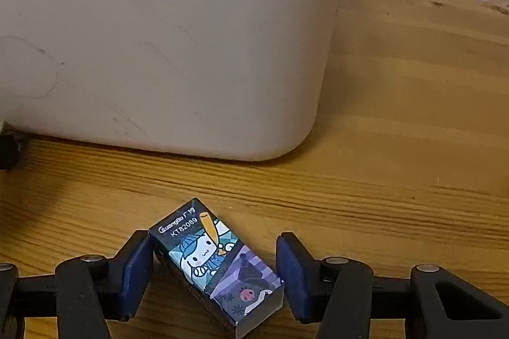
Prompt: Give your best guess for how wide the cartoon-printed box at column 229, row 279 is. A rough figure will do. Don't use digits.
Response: two centimetres

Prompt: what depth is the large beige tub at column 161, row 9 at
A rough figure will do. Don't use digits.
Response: fourteen centimetres

